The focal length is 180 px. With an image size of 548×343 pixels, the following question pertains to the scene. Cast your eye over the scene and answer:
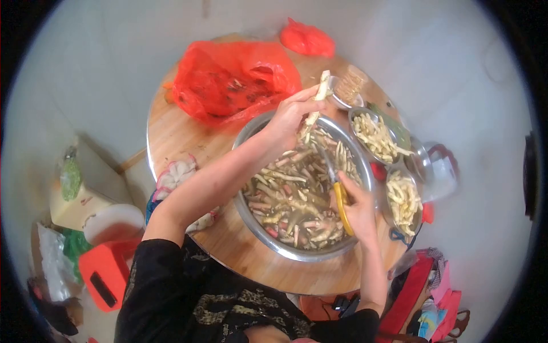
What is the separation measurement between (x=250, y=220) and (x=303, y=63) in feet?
2.608

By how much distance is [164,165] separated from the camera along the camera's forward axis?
16.13 inches

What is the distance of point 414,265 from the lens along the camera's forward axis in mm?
1099

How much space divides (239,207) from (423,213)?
4.627ft

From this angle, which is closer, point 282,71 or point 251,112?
point 282,71

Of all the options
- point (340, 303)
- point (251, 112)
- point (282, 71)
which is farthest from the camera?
point (340, 303)

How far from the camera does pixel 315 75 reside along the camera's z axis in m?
0.747

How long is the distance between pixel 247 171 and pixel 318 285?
35.9 centimetres

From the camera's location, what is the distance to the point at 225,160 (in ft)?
0.923

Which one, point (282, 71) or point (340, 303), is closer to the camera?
point (282, 71)

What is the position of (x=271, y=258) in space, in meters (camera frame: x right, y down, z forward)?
(0.009, 0.203, 0.396)

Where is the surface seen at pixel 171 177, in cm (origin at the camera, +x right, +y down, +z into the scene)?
(-23.1, 0.5, 37.6)

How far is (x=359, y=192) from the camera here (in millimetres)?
283

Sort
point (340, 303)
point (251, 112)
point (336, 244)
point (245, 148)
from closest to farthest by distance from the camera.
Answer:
point (245, 148)
point (336, 244)
point (251, 112)
point (340, 303)

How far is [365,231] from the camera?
0.277 m

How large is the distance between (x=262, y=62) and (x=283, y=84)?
0.104m

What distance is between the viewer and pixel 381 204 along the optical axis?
53.6cm

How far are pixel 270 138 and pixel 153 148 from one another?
0.360 m

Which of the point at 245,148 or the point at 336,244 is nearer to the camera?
the point at 245,148

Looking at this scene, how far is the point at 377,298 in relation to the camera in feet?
0.897

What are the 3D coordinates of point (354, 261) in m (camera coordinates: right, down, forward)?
(0.266, 0.266, 0.447)

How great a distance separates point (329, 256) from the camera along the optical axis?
31.8 cm

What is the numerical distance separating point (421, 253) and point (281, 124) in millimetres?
1856
